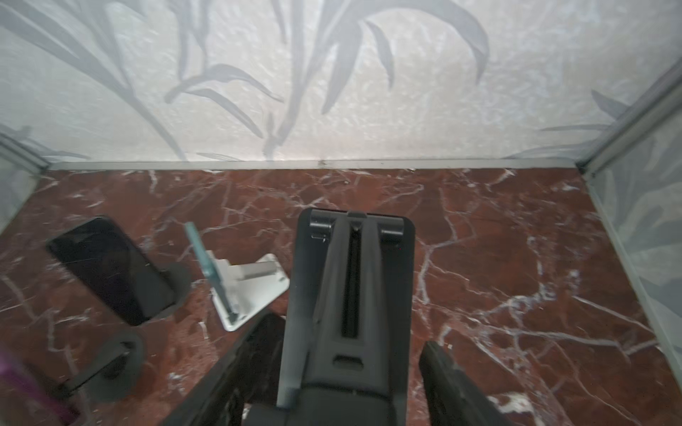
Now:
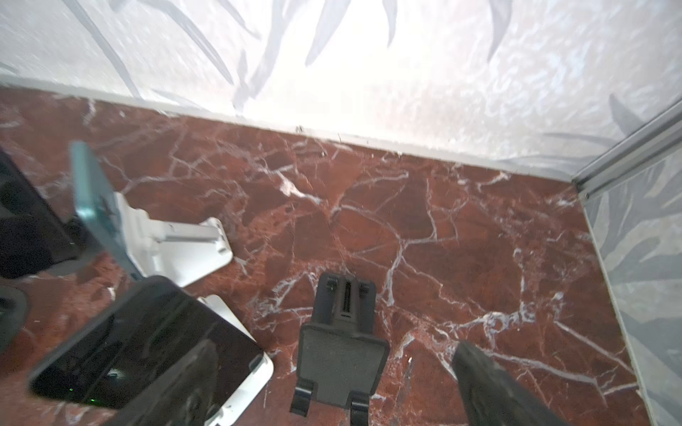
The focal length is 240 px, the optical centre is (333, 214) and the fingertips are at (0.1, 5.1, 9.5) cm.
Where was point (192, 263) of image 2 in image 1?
[261, 293]
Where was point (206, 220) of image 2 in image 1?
[264, 256]
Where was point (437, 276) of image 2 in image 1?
[462, 272]
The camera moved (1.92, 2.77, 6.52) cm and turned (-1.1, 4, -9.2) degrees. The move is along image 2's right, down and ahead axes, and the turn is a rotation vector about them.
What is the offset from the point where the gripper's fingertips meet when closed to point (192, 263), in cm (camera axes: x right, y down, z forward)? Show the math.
Same point in image 1: (261, 293)
Lens distortion: small
Corrected for the turn = (261, 293) rotated by (1.1, -4, 9.2) degrees = (231, 276)
Shift in x = 231 − 192 = 39 px
Pixels from centre = 231 − 333 = -102 px
Depth = (focal length × move right − pixels from centre × move ahead) / shift = (240 × 1.92 − (-102) × 6.52) / 39 = (460.8 − (-665.04)) / 39 = 1125.84 / 39 = 28.9 cm
Right of the camera ≈ -16.9 cm
Down from the camera ≈ 5.5 cm
Offset = (right, down, depth) − fingertips = (-16.9, 5.5, 28.9) − (0.1, 5.1, 9.5) = (-17.0, 0.4, 19.4) cm
Is that point where the fingertips would close? no
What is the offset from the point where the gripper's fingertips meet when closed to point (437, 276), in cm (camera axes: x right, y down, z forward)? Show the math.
Same point in image 1: (462, 272)
Lens distortion: small
Corrected for the turn = (462, 272) rotated by (1.1, -4, 9.2) degrees = (431, 283)
Shift in y = 283 − 276 = 7 px, too small to triangulate
Depth by eye ≈ 30.7 cm
Right of the camera ≈ 13.3 cm
Down from the camera ≈ 7.3 cm
Offset = (right, down, depth) − fingertips = (13.3, 7.3, 30.7) − (0.1, 5.1, 9.5) = (13.2, 2.2, 21.2) cm
Is that point where the fingertips would close? no
